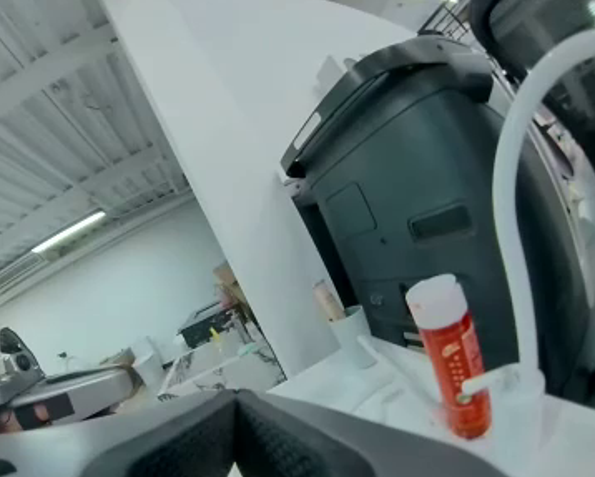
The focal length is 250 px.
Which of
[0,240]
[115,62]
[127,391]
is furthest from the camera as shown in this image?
[0,240]

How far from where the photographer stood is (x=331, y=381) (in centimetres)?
49.5

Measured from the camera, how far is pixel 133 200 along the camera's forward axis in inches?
130.64

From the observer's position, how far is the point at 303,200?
1.101 meters

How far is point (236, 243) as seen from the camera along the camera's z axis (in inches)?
27.36

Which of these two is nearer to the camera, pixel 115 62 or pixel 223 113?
pixel 223 113

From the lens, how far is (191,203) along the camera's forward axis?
389.0 cm

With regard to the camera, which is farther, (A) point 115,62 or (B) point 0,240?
(B) point 0,240

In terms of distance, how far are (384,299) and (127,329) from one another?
13.356 feet

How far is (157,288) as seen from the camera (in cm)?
348.5

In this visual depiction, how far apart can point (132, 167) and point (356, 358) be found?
321.6 cm

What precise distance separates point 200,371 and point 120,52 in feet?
6.576

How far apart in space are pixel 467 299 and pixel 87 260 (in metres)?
4.613

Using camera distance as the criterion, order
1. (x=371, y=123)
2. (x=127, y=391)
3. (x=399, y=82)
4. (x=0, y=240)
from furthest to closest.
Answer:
(x=0, y=240) → (x=371, y=123) → (x=399, y=82) → (x=127, y=391)

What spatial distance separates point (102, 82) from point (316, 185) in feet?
6.677

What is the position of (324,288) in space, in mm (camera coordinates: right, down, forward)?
(62, 107, 550)

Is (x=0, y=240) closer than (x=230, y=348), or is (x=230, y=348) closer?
(x=230, y=348)

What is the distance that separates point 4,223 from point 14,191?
0.715 metres

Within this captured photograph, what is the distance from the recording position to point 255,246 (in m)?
0.709

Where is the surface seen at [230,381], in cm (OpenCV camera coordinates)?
(-21.8, 49.9, 76.5)

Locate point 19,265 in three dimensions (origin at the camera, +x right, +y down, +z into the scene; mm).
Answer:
(-4295, 264, 2424)

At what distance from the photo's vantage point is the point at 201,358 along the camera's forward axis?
1.076m

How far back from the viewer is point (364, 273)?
2.297ft
